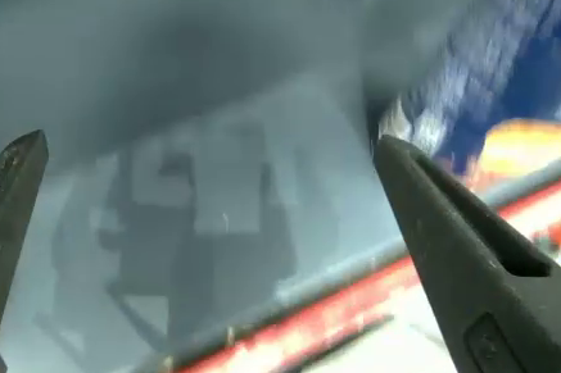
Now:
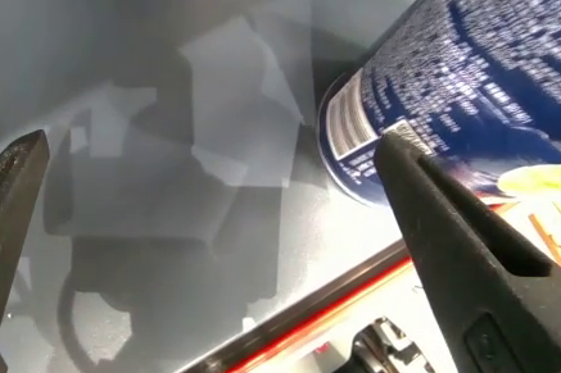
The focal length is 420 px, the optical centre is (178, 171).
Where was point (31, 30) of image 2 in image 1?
[231, 53]
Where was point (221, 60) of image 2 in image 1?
[360, 78]
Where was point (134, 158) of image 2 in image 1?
[303, 134]
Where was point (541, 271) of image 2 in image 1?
on the gripper
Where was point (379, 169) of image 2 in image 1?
on the gripper
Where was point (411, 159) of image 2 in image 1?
on the gripper
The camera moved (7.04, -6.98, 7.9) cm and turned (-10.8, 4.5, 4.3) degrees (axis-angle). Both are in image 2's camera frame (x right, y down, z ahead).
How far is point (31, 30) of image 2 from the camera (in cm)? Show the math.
Match in image 1: (231, 53)
Lens distortion: small
Corrected for the turn = (231, 53) rotated by (10.8, -4.5, -4.3) degrees = (188, -40)
Shift in x = 188 − 31 = 157 px
Pixels from centre = 188 − 178 = 10 px
Depth = (focal length × move right − pixels from centre × move ahead) ÷ shift = (420 × 7.04 − 10 × 7.9) ÷ 157 = (2956.8 − 79) ÷ 157 = 2877.8 ÷ 157 = 18.3 cm
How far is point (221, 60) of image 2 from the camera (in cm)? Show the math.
Match in image 1: (360, 78)
Lens distortion: small
Corrected for the turn = (360, 78) rotated by (10.8, -4.5, -4.3) degrees = (322, -18)
Shift in x = 322 − 221 = 101 px
Pixels from centre = 322 − 178 = 144 px
Depth = (focal length × move right − pixels from centre × move ahead) ÷ shift = (420 × 7.04 − 144 × 7.9) ÷ 101 = (2956.8 − 1137.6) ÷ 101 = 1819.2 ÷ 101 = 18.0 cm
